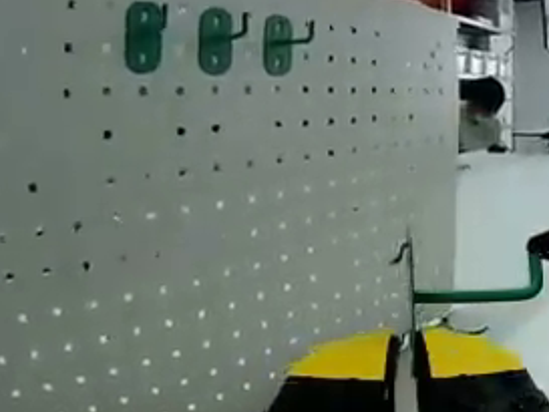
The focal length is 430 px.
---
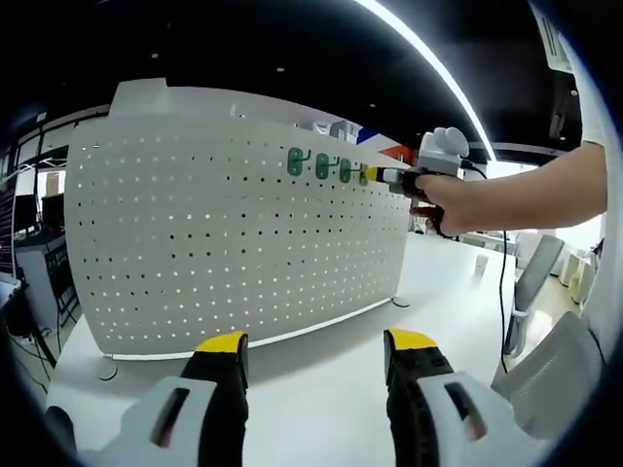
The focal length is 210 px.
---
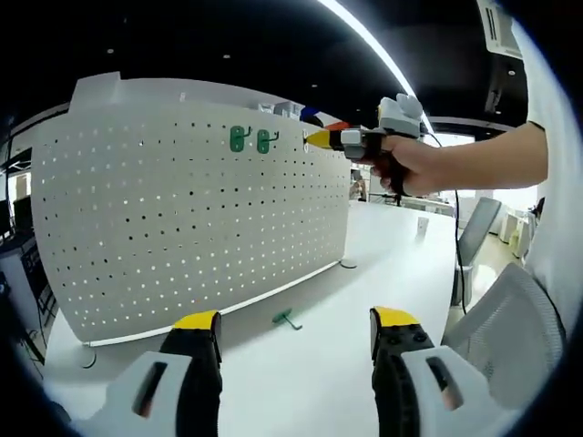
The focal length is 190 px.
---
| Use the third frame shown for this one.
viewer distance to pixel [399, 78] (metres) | 1.945 |
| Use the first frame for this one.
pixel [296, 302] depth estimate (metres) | 0.353 |
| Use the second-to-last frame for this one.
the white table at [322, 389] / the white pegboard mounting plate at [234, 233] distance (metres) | 0.260 |
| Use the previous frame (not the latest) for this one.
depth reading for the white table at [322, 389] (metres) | 0.241 |
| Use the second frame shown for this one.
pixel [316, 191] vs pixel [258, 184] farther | pixel [316, 191] |
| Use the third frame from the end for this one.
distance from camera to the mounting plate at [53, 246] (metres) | 0.239 |
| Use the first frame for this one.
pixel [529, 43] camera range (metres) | 4.523 |
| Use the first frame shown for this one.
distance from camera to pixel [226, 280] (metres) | 0.312 |
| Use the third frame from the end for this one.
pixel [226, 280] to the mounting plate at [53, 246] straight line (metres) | 0.128 |
